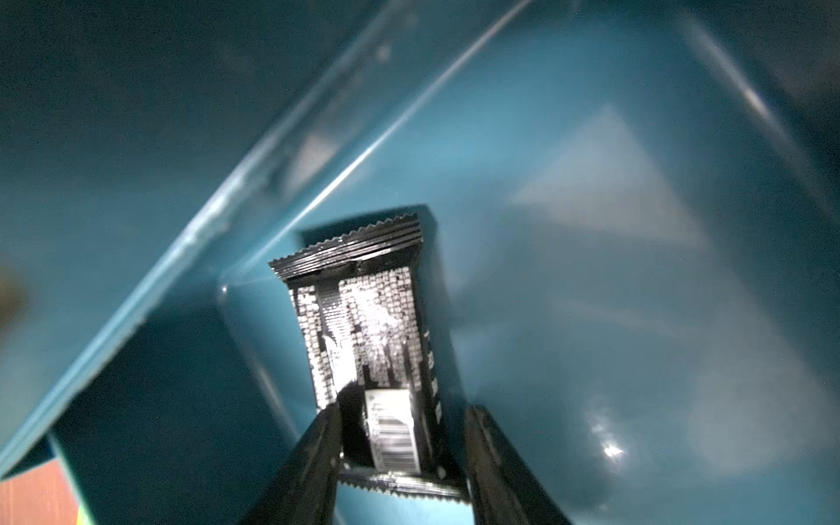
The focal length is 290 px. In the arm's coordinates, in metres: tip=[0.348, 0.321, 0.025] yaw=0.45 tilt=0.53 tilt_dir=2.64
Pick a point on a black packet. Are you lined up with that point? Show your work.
Black packet: at (351, 278)
Spot straight below the gripper: (412, 428)
Error right in the picture ≈ -0.019 m
Error up in the picture ≈ 0.045 m
Picture right, in the arm's axes = (cos(yaw), sin(yaw)) = (cos(0.45), sin(0.45)) = (0.900, 0.435)
Picture up, in the arm's axes = (-sin(yaw), cos(yaw)) = (-0.435, 0.900)
Move = error right · picture right + error up · picture up = -0.019 · (0.900, 0.435) + 0.045 · (-0.435, 0.900) = (-0.037, 0.032) m
New position = tip + move = (0.348, 0.321) + (-0.037, 0.032) = (0.311, 0.353) m
Length of the move = √((-0.037)² + 0.032²) = 0.049 m
Lined up (within 0.02 m)? 0.049 ≥ 0.02, so no
